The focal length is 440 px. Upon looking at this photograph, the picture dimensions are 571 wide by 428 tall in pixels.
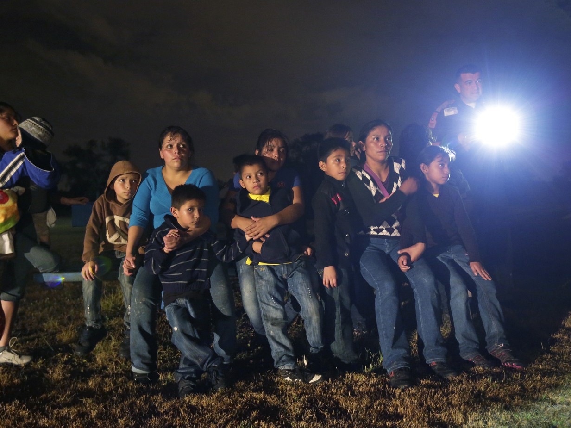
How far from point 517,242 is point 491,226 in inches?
111

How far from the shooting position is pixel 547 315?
482cm

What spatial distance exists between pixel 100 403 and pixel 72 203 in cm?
182

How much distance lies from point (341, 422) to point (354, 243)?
156cm

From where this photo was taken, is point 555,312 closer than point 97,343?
No

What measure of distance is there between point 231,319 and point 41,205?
1.97 meters

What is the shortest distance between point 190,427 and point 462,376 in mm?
2030

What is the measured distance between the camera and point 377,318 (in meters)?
3.58

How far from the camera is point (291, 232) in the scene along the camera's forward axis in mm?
3517

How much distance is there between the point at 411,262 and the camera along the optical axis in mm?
3758

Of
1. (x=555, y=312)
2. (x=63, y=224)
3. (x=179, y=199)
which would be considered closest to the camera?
(x=179, y=199)

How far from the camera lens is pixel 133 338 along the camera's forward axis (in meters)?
3.29

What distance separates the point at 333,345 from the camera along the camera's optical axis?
356cm

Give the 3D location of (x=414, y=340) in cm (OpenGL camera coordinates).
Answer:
(120, -118, -416)

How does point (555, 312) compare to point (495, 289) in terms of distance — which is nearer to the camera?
point (495, 289)

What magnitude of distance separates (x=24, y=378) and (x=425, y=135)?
4.51 meters

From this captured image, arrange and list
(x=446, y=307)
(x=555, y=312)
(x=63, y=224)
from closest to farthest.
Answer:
1. (x=446, y=307)
2. (x=555, y=312)
3. (x=63, y=224)

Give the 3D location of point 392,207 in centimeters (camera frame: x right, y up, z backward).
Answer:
(91, 5, -379)

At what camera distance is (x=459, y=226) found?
4048 millimetres

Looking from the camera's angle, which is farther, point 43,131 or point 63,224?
point 63,224

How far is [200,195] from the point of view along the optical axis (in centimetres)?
337

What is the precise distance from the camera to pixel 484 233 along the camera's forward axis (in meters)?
5.35

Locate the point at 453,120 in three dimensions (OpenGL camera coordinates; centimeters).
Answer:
(196, 110, -522)
